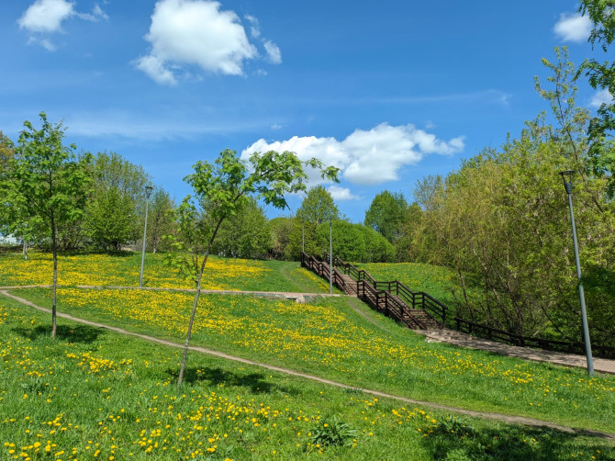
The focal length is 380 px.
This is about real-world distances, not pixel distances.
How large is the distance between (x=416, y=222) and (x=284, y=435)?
855 inches

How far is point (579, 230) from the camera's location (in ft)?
56.8

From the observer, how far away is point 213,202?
26.9 ft

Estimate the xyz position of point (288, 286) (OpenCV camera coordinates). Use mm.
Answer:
(-1654, 4819, 32673)

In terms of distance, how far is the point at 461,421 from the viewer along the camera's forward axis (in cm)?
696

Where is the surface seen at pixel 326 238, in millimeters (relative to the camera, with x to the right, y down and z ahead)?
(2307, 984, 47110)

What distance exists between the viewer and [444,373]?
12853mm

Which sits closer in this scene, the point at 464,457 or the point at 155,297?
the point at 464,457

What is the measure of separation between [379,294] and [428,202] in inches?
286

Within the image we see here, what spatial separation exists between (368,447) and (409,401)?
421 centimetres

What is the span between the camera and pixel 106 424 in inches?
231

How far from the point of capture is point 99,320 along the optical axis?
16323mm

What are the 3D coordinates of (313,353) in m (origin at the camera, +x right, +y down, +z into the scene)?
(0.22, 4.70, 14.46)

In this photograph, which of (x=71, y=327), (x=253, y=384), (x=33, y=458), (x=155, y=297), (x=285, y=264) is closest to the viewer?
(x=33, y=458)

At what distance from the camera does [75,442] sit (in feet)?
17.3

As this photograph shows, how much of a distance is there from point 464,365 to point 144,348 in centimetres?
1121

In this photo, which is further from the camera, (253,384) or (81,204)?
(81,204)

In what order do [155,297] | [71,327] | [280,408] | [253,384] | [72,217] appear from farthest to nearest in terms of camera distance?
[155,297] > [71,327] > [72,217] > [253,384] > [280,408]

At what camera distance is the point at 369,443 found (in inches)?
237

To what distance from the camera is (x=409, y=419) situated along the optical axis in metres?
7.46

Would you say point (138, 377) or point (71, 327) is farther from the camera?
point (71, 327)

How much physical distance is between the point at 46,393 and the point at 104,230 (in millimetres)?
37228

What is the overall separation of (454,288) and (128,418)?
945 inches
